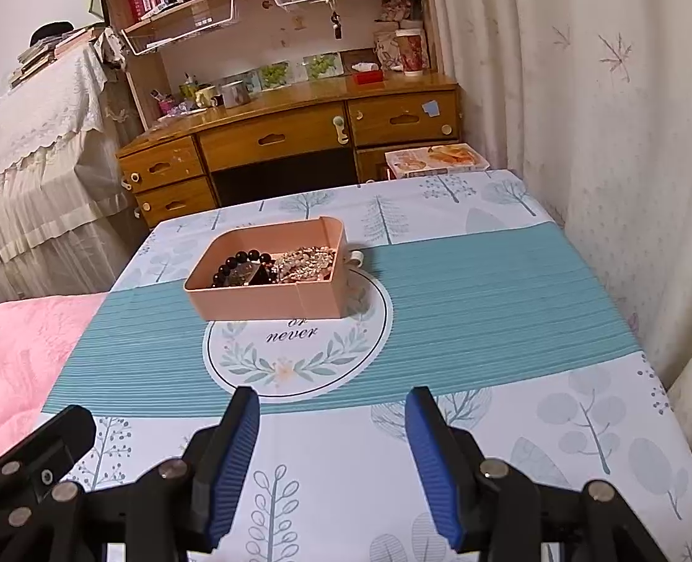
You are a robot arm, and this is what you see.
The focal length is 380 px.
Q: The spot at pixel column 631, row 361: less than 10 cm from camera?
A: nope
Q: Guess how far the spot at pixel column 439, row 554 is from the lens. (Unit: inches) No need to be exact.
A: 8 in
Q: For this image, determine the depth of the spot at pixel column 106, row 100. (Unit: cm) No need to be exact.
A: 115 cm
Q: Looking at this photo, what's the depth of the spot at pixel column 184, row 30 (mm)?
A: 1262 mm
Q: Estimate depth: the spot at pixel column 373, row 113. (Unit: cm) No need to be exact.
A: 108 cm
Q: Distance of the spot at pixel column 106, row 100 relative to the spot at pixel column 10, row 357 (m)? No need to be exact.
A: 1.05 m
